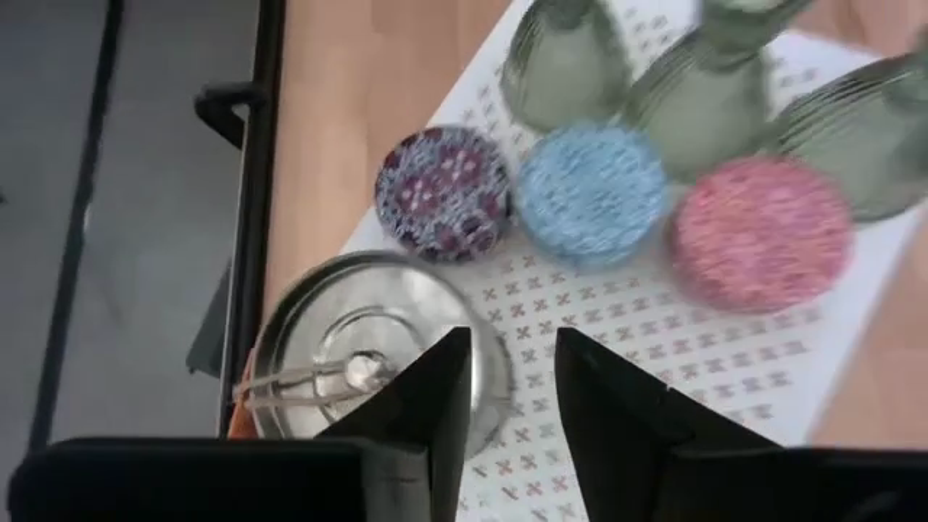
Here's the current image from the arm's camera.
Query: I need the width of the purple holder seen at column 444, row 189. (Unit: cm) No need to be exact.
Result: 6 cm
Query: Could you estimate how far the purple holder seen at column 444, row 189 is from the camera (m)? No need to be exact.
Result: 0.21 m
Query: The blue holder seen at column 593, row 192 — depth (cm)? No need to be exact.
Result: 20 cm
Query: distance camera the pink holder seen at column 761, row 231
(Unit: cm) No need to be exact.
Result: 18 cm
